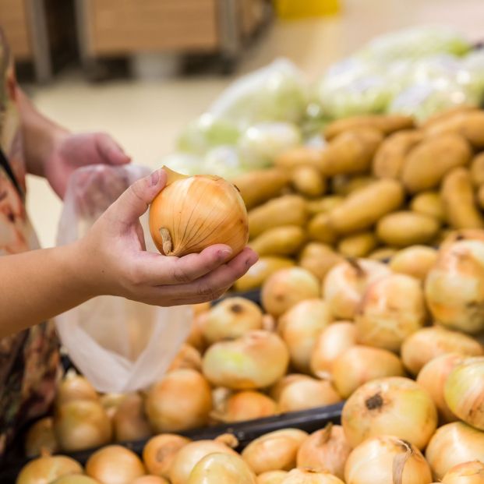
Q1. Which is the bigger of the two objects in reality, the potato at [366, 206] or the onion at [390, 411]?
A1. potato

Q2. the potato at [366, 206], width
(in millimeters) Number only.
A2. 51

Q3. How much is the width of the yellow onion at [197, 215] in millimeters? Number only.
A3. 77

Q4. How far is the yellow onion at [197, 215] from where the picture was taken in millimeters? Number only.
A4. 951

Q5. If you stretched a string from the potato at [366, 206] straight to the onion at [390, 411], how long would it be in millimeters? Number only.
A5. 600

